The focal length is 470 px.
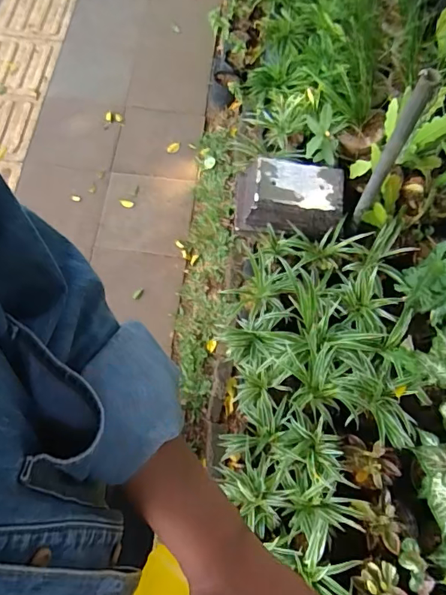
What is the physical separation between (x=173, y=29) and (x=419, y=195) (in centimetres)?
124.1

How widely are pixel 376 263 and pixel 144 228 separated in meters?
0.766

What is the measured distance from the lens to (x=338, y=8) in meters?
1.661

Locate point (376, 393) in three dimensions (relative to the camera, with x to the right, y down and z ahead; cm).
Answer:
(37.6, 23.5, 114.3)

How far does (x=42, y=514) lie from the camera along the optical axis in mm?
238

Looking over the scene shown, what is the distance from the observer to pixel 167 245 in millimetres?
1554

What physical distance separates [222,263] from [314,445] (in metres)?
0.638

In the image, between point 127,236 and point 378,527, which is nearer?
point 378,527

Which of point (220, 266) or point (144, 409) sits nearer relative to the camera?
point (144, 409)

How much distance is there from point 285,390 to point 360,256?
1.470 feet

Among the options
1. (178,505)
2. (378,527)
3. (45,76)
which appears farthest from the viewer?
(45,76)

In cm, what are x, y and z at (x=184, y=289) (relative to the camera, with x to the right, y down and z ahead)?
(-12.4, -2.6, 149.6)

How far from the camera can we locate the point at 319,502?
107.1 cm

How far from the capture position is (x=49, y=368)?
266 millimetres

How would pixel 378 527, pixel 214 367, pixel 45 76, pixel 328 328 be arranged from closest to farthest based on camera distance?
pixel 378 527, pixel 328 328, pixel 214 367, pixel 45 76

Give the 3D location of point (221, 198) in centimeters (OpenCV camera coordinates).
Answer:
(-0.5, -33.9, 159.9)

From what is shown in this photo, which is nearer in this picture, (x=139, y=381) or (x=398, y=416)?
(x=139, y=381)

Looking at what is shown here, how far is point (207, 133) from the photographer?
1701 mm

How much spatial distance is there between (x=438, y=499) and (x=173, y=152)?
135.7 cm

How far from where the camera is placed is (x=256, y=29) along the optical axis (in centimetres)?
177.2

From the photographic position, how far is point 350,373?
1142mm

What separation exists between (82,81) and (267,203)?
96.4 centimetres

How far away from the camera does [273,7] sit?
5.702 ft
